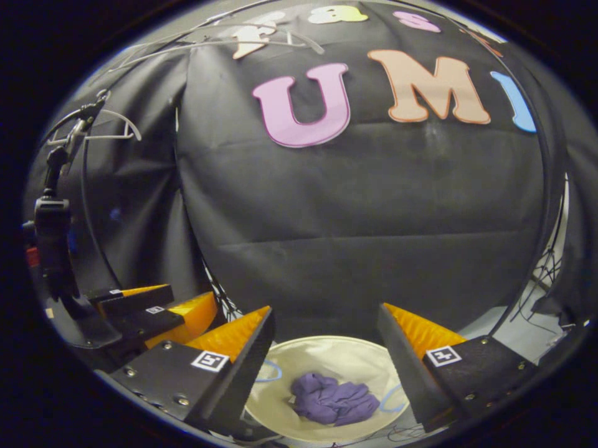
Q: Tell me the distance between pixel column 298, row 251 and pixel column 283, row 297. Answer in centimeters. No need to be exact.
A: Approx. 21 centimeters
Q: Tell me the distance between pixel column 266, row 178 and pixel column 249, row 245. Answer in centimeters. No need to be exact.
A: Approx. 24 centimeters
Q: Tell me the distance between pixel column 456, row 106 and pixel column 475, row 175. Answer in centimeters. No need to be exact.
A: Approx. 23 centimeters
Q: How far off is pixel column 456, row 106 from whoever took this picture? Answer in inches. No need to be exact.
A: Approx. 12 inches
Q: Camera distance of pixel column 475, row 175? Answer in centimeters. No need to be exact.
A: Approx. 36 centimeters
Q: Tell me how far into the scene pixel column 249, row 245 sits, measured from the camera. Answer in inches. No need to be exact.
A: Approx. 24 inches
